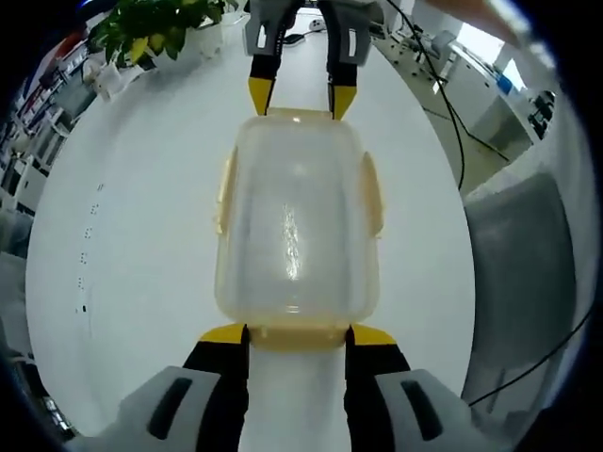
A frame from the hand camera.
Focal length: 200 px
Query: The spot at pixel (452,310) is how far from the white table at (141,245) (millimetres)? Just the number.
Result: 403
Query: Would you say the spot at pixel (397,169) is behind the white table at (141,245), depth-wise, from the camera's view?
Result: yes
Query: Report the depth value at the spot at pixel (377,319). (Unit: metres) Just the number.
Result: 0.181
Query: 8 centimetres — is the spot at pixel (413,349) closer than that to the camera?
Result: no
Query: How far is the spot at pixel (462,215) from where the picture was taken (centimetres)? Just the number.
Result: 22.3
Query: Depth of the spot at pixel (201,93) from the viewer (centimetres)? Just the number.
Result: 28.2
